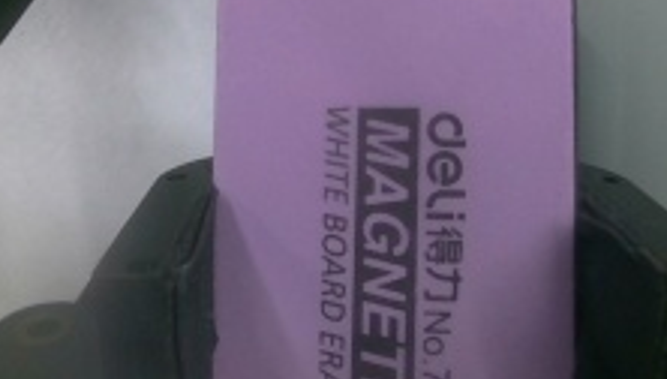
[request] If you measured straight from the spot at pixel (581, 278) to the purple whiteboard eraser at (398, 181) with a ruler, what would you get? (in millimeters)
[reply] That's roughly 26mm.
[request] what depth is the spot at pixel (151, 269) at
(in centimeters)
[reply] The depth is 6.9cm.
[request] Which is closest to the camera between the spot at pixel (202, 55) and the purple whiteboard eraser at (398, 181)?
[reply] That would be the purple whiteboard eraser at (398, 181).
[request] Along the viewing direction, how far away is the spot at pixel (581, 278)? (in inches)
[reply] 3.2in, roughly.
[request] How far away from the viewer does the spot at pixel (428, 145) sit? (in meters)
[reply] Approximately 0.081m.
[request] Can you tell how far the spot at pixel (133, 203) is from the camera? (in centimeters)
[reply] Maybe 16.5cm.
